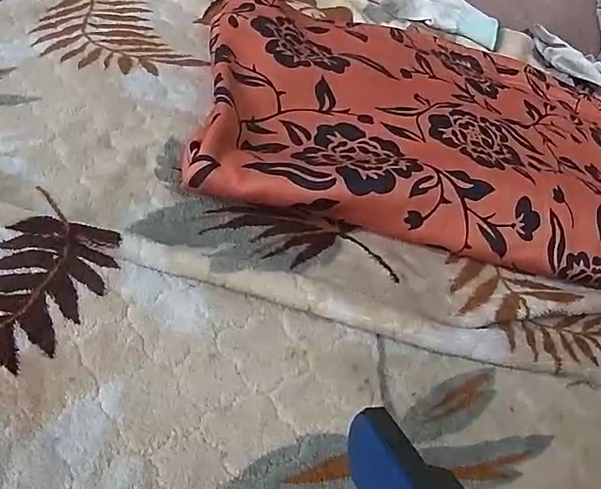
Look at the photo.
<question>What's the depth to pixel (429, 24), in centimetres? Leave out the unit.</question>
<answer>57</answer>
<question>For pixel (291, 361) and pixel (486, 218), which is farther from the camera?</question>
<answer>pixel (486, 218)</answer>
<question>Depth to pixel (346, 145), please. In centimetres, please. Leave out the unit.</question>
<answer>33</answer>
